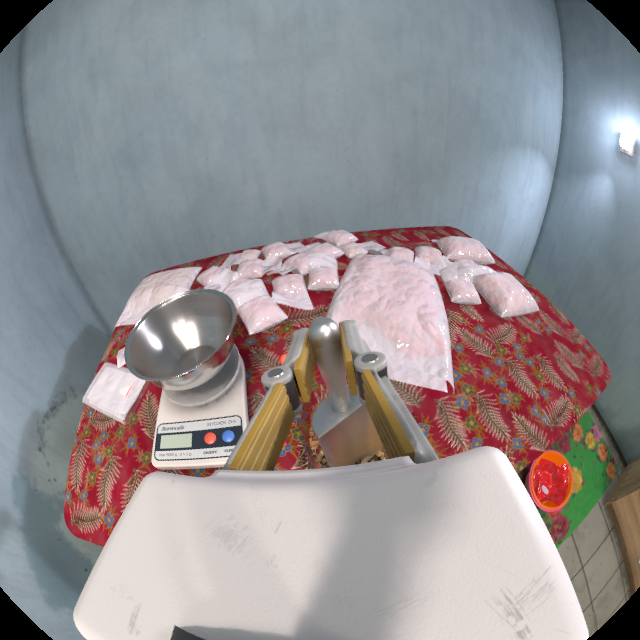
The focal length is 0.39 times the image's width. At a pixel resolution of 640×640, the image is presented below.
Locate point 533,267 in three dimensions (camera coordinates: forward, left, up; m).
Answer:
(1.403, -1.633, 0.401)

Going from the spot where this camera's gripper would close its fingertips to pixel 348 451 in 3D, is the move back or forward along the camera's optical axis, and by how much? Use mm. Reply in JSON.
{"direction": "forward", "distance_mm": 91}

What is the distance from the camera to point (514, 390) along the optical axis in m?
0.352

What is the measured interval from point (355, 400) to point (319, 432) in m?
0.043

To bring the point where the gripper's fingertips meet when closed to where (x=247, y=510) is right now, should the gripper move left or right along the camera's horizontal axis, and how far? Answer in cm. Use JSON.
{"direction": "left", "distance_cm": 2.0}

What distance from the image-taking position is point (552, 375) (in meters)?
0.356

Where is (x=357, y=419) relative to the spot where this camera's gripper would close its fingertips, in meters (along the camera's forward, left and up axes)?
(0.074, -0.034, -0.083)

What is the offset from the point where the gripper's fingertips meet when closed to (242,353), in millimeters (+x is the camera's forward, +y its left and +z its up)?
(296, 155, -44)

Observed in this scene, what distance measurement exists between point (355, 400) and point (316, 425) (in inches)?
1.59

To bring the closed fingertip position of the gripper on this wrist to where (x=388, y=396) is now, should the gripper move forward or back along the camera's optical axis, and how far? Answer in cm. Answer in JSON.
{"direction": "back", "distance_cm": 7.7}

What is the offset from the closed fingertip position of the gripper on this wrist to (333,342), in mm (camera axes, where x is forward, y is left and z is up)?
(-8, -4, 6)

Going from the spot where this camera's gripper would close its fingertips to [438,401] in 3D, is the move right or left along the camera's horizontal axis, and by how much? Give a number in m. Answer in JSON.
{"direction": "right", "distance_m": 0.188}

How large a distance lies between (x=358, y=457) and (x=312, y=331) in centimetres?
20.4

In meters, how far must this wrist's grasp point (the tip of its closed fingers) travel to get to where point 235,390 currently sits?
0.266

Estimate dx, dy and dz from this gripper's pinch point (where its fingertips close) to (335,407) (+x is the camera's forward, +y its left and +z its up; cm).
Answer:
(2.9, -0.8, -5.2)

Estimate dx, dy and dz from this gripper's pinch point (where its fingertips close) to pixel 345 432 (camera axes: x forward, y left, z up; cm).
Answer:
(7.7, -2.2, -9.9)

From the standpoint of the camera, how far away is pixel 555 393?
32.6 cm

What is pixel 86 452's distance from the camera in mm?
284

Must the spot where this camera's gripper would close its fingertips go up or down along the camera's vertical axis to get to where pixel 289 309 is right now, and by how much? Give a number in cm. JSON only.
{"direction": "up", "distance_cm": 4.4}

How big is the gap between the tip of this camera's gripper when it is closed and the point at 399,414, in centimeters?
9.2
